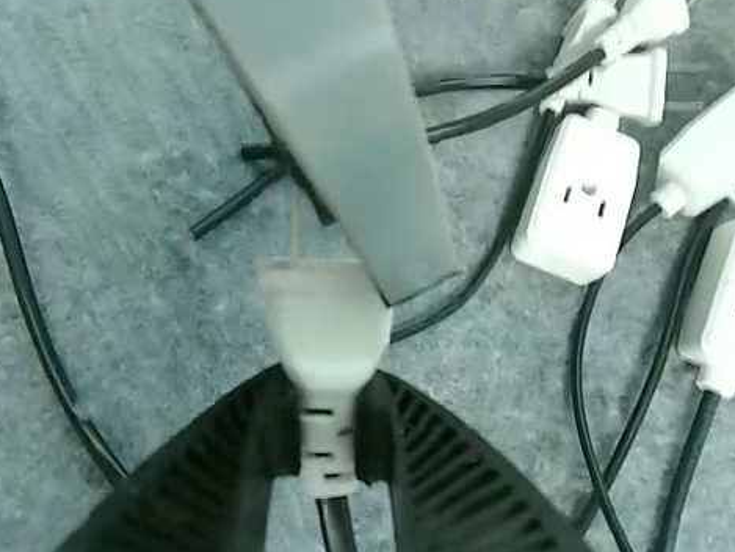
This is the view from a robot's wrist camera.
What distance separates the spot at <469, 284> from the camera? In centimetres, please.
23.0 centimeters

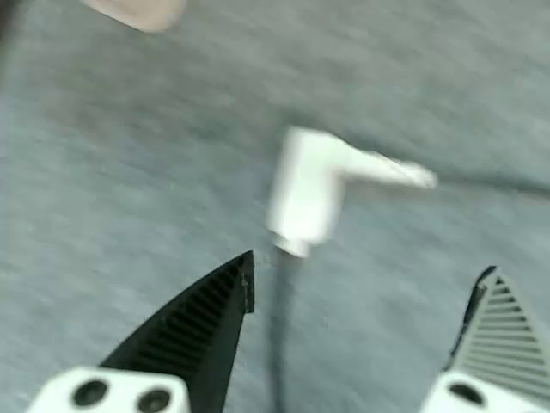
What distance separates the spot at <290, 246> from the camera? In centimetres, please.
19.2 centimeters

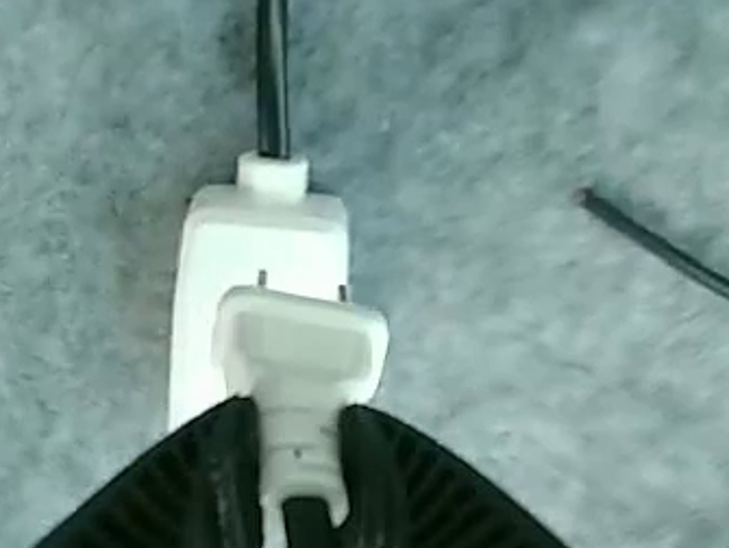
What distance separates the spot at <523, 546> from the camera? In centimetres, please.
9.8 centimeters

